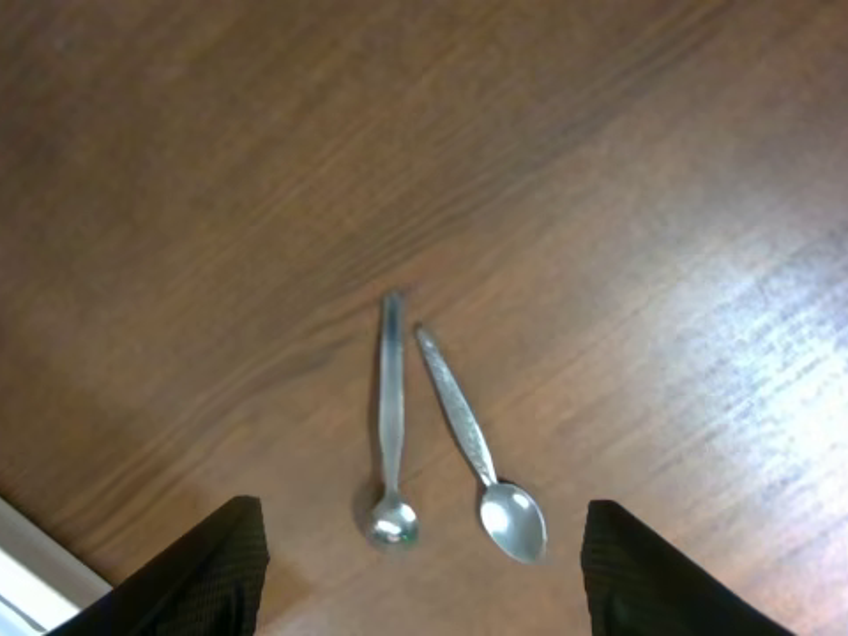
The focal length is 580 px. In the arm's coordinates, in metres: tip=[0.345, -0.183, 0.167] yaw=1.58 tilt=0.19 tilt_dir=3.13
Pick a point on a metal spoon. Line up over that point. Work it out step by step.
Metal spoon: pixel (514, 523)
Spot straight below the gripper: (417, 303)
Error right in the image ≈ 0.050 m
Error up in the image ≈ -0.113 m
Image right, in the arm's axes = (cos(yaw), sin(yaw)) = (cos(1.58), sin(1.58)) = (-0.009, 1.000)
Image up, in the arm's axes = (-sin(yaw), cos(yaw)) = (-1.000, -0.009)
Move = error right · image right + error up · image up = 0.050 · (-0.009, 1.000) + (-0.113) · (-1.000, -0.009) = (0.113, 0.051) m
New position = tip + move = (0.345, -0.183) + (0.113, 0.051) = (0.458, -0.132) m
Length of the move = √(0.113² + 0.051²) = 0.124 m
Lined up to begin with (within 0.02 m)? 0.124 ≥ 0.02, so no
